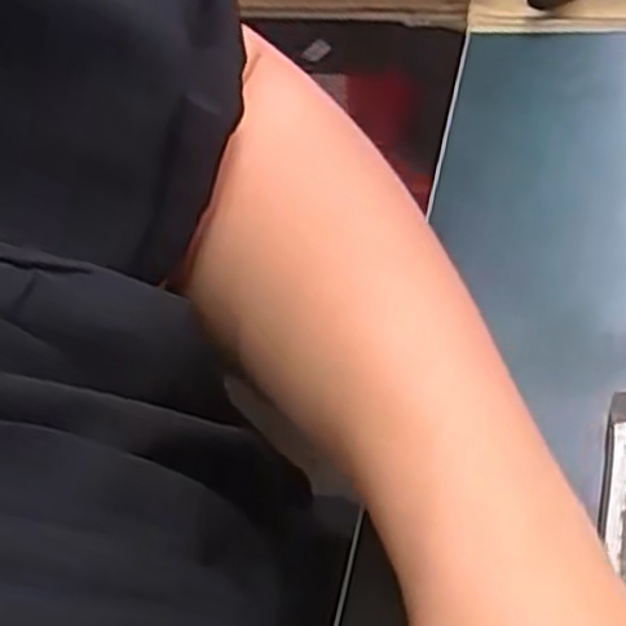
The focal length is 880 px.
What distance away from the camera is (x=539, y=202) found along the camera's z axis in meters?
0.377

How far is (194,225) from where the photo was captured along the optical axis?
26.3cm

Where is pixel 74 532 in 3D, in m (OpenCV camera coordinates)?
(-0.046, 0.045, 0.187)

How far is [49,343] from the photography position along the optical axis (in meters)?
0.206

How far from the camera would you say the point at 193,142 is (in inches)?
10.04

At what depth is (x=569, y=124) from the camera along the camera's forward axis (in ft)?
1.329

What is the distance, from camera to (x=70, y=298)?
0.213m

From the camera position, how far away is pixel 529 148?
0.401 m

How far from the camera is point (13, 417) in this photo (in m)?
0.185

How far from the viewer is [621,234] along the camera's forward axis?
0.346m
